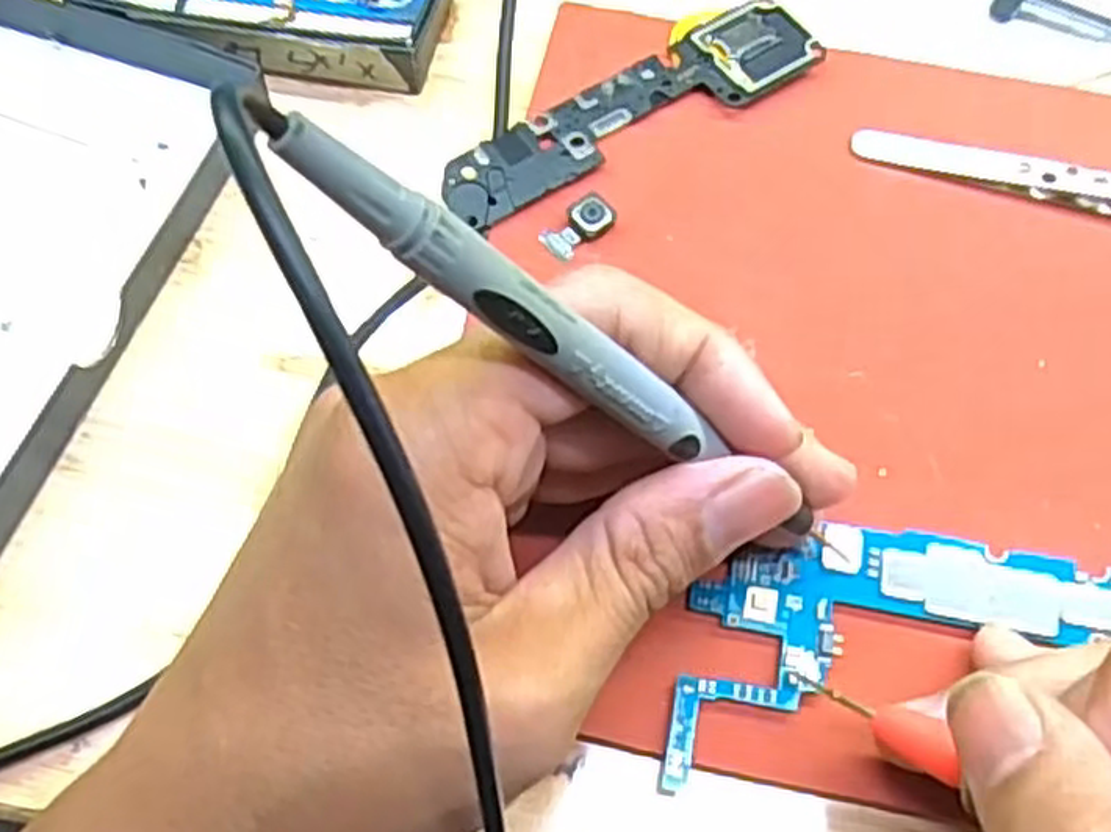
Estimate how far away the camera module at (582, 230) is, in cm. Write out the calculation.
Opposite edges: (550, 253), (607, 202)
True span ≈ 1.9 cm
Apparent span = √((607 - 550)² + (253 - 202)²) = 76 px
Focal length ≈ 1050 px
Depth = focal length × true span / apparent span = 1050 × 1.9 / 76 = 26.2 cm
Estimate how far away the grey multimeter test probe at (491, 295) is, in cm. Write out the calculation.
Opposite edges: (216, 123), (727, 451)
True span ≈ 10.1 cm
Apparent span = √((727 - 216)² + (451 - 123)²) = 607 px
Depth = focal length × true span / apparent span = 1050 × 10.1 / 607 = 17.5 cm
